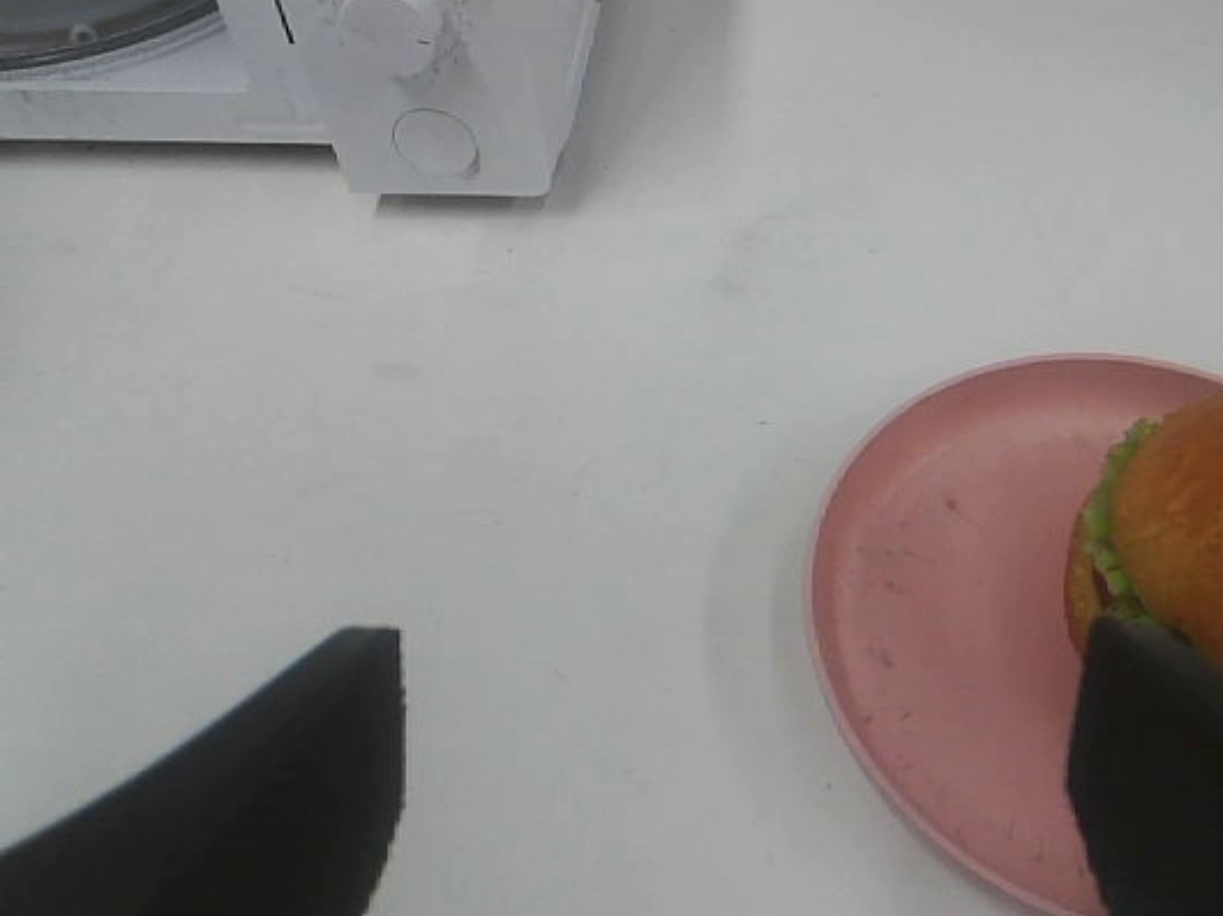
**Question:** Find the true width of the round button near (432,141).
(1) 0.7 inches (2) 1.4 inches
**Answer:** (2)

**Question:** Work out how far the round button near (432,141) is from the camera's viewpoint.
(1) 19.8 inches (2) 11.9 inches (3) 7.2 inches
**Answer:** (1)

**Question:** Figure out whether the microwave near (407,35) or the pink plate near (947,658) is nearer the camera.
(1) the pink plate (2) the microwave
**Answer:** (1)

